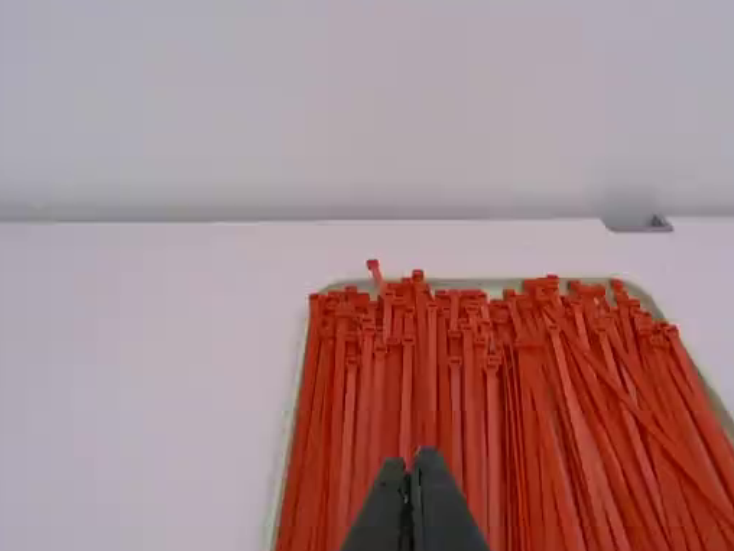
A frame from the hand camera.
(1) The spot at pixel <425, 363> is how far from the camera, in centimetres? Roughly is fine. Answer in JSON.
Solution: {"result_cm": 36}
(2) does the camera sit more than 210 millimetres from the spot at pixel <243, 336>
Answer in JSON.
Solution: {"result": true}
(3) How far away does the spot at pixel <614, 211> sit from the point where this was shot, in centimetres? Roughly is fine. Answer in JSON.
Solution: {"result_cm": 58}
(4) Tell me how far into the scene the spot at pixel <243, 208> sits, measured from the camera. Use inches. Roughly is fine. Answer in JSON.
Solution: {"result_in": 23}
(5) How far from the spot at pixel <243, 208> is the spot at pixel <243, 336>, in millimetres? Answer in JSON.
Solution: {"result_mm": 210}
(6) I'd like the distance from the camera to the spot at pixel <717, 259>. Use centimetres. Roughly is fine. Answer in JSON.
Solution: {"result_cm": 49}
